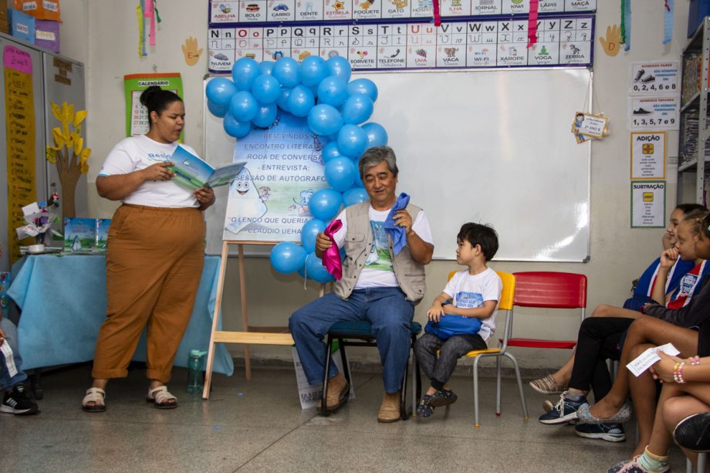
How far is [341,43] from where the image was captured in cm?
466

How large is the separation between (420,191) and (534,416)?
1.61 metres

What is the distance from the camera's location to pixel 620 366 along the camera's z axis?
2.88 m

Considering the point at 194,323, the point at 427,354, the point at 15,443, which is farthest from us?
the point at 194,323

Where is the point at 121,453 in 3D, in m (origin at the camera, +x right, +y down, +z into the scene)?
(-0.88, 0.82, 2.77)

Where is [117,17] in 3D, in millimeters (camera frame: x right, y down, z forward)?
(-1628, -1504, 5023)

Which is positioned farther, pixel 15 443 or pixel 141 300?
pixel 141 300

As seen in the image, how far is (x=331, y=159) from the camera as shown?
3.85m

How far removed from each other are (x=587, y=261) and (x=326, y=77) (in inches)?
75.1

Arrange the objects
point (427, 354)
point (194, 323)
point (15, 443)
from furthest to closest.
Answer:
point (194, 323) → point (427, 354) → point (15, 443)

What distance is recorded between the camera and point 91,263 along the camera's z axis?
386cm

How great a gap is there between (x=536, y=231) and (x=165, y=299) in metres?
2.21

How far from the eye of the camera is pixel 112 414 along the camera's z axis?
3.40 metres

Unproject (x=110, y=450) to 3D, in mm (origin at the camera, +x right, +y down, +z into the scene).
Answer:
(-938, 821, 2811)

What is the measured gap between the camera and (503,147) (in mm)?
4473

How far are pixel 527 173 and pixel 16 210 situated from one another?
3.02m

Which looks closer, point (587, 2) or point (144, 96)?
point (144, 96)

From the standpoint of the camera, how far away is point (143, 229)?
139 inches

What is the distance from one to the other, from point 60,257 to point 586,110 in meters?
3.09

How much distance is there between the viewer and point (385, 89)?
4605 millimetres

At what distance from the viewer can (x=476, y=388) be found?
3.25m

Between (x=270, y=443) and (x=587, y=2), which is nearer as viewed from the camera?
(x=270, y=443)

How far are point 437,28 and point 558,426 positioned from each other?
98.7 inches
